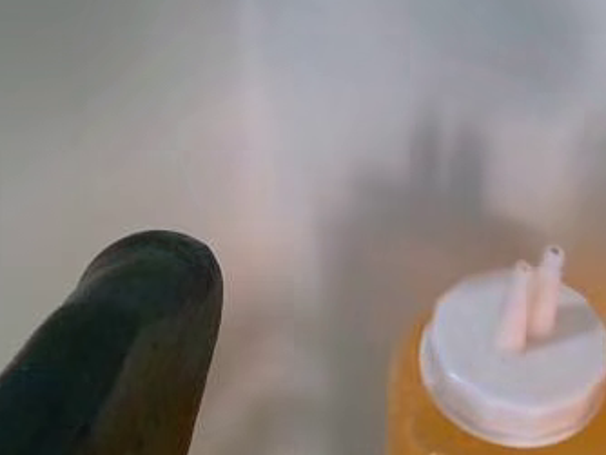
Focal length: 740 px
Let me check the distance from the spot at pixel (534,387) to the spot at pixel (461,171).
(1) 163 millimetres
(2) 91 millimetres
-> 2
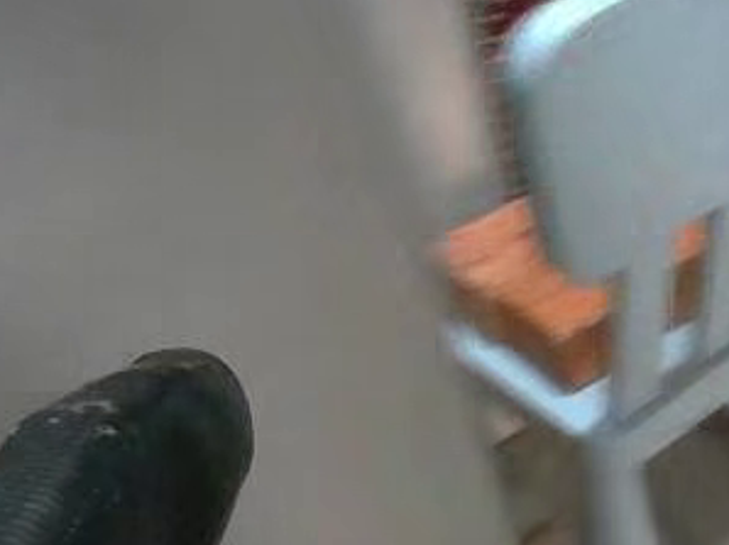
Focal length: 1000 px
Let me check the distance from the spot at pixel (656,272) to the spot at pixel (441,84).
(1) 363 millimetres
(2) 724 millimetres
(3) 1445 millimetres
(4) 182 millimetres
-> 1
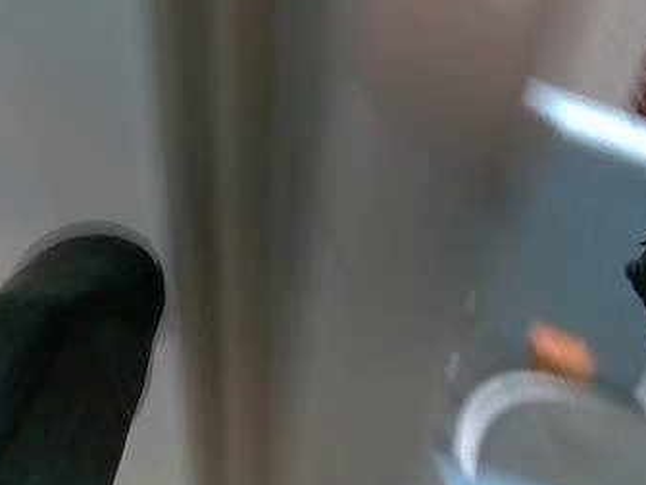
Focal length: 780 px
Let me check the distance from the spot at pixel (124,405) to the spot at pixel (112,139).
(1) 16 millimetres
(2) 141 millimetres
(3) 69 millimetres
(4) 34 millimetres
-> 4
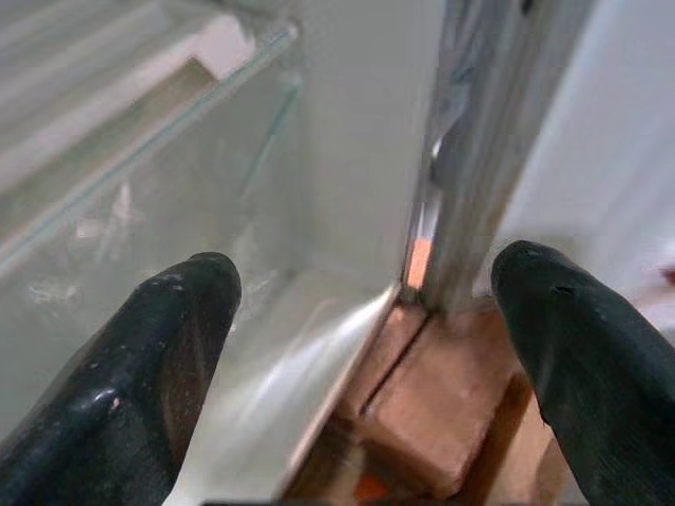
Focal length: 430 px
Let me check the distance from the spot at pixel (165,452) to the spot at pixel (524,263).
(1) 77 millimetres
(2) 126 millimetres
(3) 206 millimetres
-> 1
